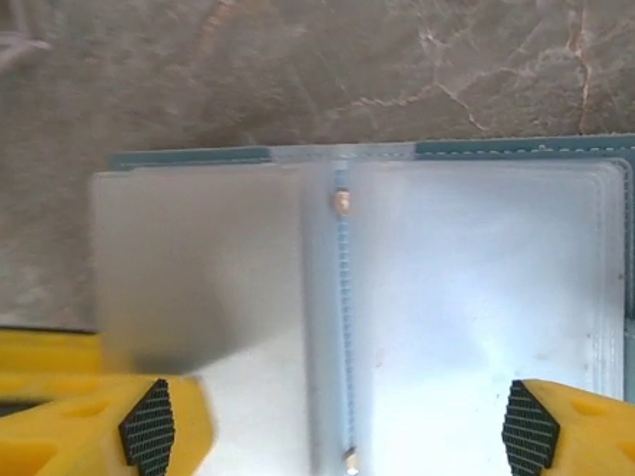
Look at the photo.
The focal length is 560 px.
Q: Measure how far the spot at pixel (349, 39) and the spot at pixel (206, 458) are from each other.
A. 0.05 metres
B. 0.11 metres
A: B. 0.11 metres
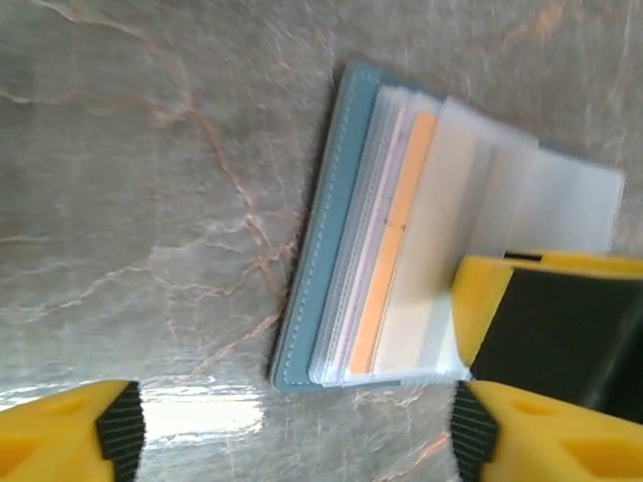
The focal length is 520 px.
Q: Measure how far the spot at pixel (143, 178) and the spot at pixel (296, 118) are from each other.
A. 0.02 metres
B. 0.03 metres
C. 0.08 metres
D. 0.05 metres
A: D. 0.05 metres
